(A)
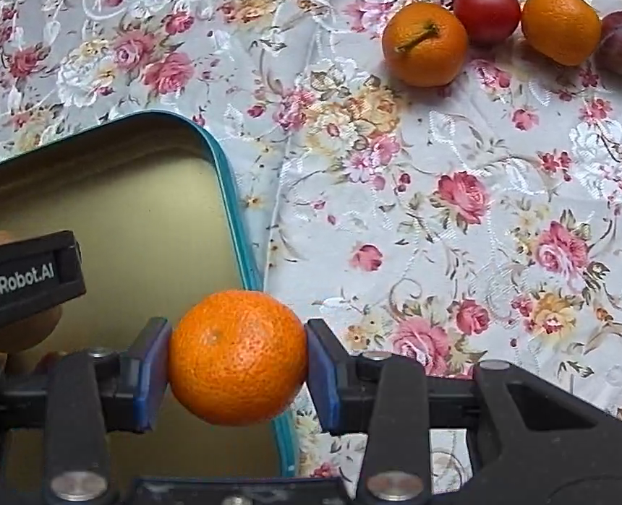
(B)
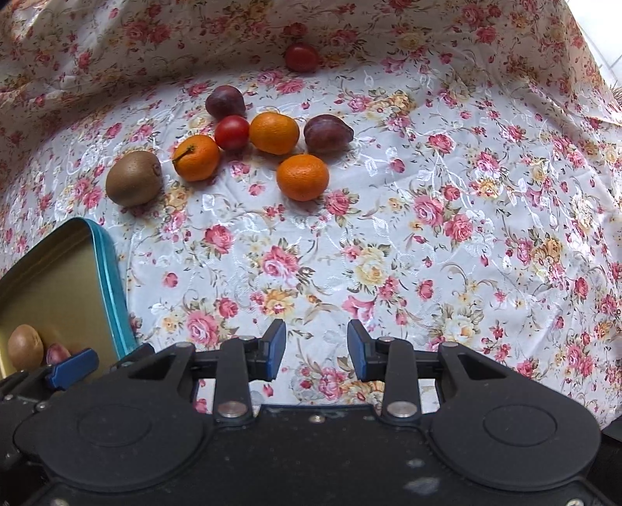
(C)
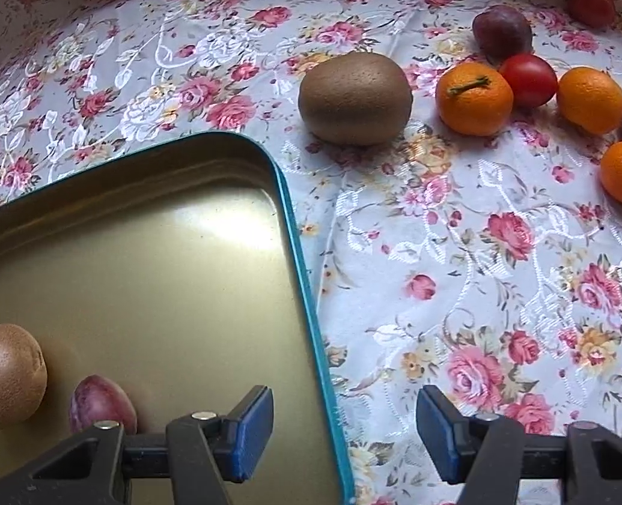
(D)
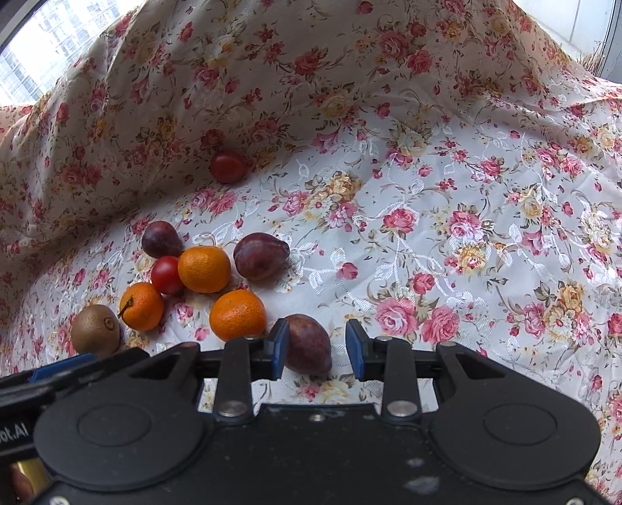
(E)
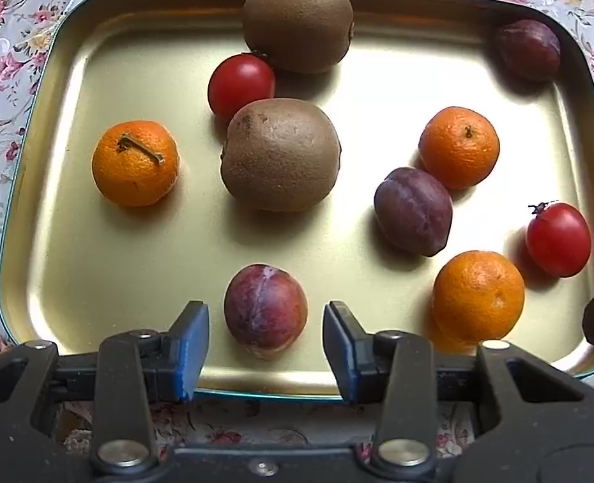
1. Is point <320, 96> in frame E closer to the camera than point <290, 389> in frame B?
No.
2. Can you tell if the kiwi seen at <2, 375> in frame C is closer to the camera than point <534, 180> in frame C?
Yes.
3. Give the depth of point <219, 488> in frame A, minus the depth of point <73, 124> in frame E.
-18.6 centimeters.
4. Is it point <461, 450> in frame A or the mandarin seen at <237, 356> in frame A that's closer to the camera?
The mandarin seen at <237, 356> in frame A.
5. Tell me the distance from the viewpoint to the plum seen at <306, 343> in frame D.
16.7 centimeters.
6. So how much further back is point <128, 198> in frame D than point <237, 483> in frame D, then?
26.7 centimeters.
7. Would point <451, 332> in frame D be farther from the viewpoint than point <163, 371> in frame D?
Yes.
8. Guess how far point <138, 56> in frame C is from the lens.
29.1 centimeters.
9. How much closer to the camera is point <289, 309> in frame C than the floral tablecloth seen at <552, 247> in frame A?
3.4 centimeters.
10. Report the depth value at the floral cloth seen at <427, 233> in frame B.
23.7 centimeters.
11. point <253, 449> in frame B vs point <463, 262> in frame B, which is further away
Point <463, 262> in frame B.
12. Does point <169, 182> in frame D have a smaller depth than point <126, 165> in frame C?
No.
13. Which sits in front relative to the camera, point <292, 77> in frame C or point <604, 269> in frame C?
Point <604, 269> in frame C.
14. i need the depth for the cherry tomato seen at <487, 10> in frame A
24.4 centimeters.
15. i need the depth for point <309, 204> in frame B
24.3 centimeters.
